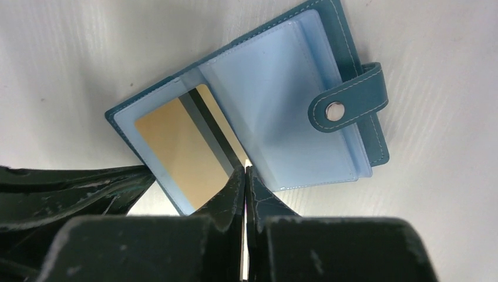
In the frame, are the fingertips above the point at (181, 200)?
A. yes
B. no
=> A
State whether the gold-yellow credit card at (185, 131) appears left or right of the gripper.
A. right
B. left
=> B
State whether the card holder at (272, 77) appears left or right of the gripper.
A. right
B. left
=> A
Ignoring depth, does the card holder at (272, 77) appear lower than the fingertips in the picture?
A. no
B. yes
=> A
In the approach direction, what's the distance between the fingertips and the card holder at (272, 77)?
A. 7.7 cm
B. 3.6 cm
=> B
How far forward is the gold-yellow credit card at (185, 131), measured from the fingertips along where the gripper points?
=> 2.4 cm
